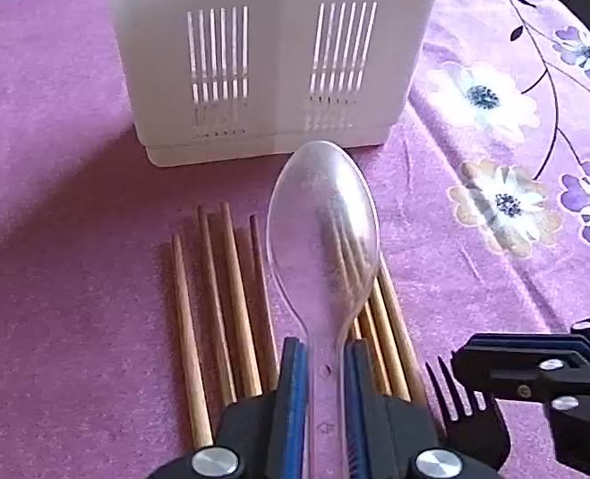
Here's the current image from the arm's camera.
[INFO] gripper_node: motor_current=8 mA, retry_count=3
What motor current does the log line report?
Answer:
The log line reports a motor current of 8 mA.
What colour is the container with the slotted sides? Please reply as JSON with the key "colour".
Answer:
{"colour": "white"}
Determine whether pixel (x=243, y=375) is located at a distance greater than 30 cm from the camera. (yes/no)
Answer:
No
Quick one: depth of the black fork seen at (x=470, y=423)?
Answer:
Roughly 21.2 cm from the viewpoint.
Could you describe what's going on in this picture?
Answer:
A gripper with dark jaws is holding a clear plastic spoon above a purple floral cloth. Several wooden chopsticks and a black fork lie on the cloth below. A white container with slotted sides stands at the back.
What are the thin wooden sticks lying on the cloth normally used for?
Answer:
They look like chopsticks, which are normally used in pairs for picking up food.
